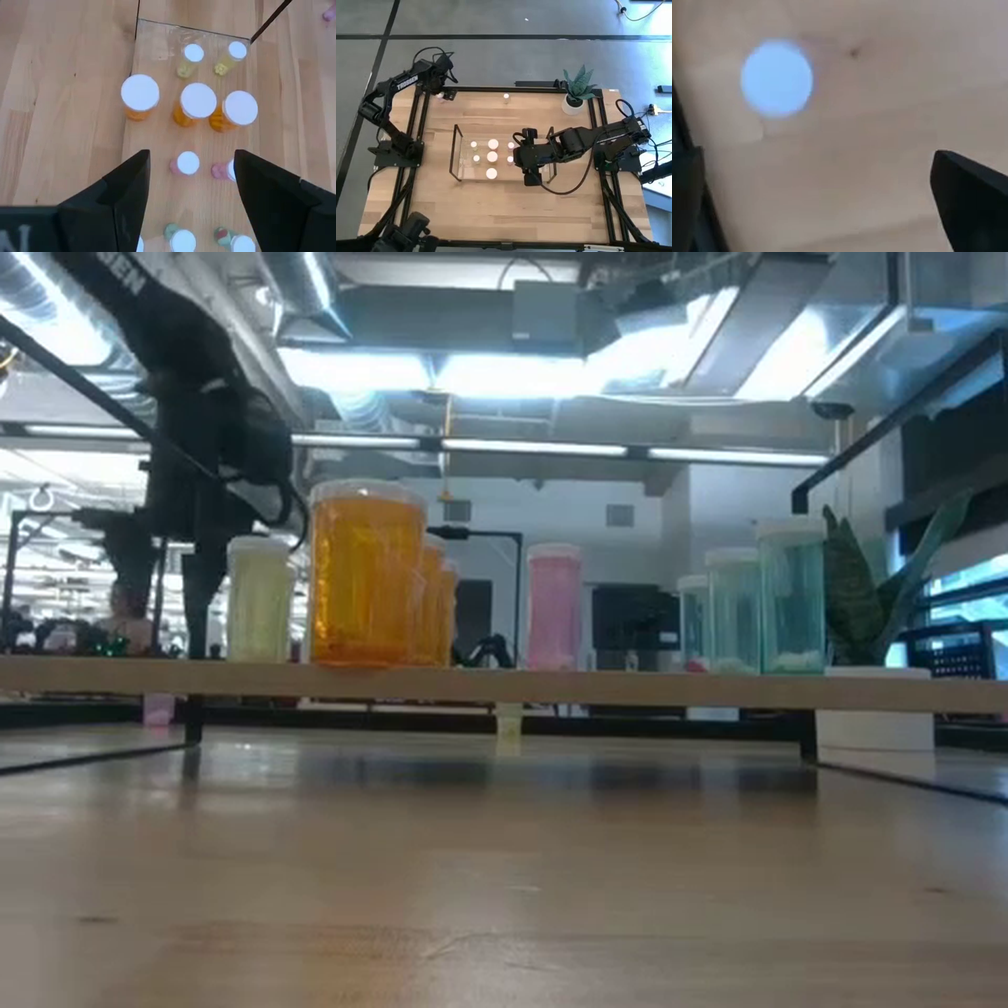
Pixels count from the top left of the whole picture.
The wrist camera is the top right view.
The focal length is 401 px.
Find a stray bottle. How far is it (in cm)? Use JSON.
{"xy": [778, 76], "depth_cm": 14.0}
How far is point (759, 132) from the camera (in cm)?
21.2
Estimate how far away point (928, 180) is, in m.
0.202
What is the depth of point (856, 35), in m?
0.192
